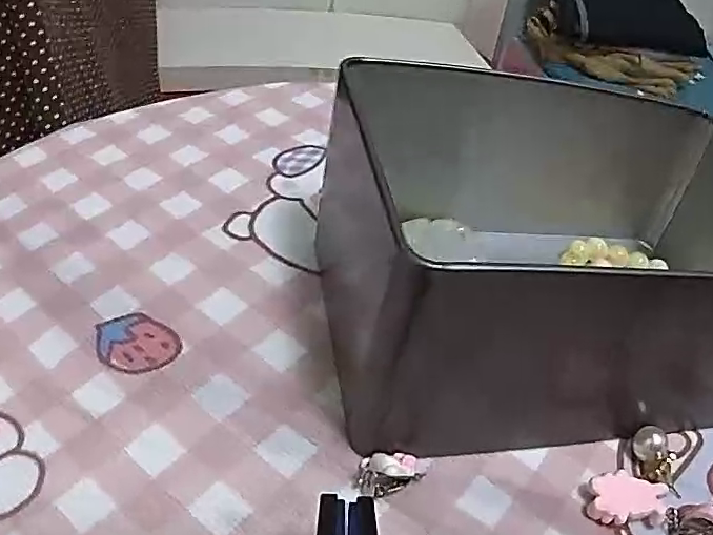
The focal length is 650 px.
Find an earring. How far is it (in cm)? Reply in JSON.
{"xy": [388, 471], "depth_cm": 16.4}
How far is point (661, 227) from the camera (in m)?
0.237
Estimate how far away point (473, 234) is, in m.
0.232
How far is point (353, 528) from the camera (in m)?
0.109
